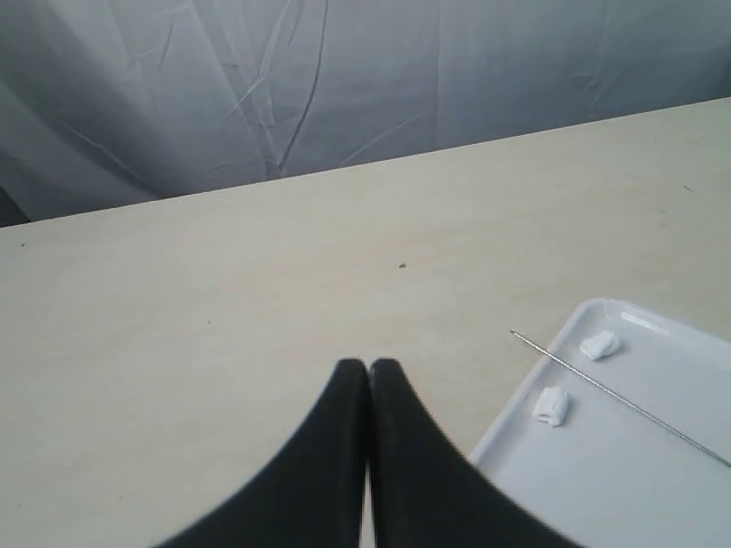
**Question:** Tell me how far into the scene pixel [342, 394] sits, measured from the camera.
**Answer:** Around 9.8 centimetres

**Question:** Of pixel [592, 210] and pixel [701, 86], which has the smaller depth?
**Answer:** Pixel [592, 210]

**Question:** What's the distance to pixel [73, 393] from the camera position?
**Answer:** Around 43.5 centimetres

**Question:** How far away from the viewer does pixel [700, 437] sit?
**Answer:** Around 37.2 centimetres

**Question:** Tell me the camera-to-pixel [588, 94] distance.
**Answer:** Around 88.3 centimetres

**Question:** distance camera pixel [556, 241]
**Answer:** Around 55.6 centimetres

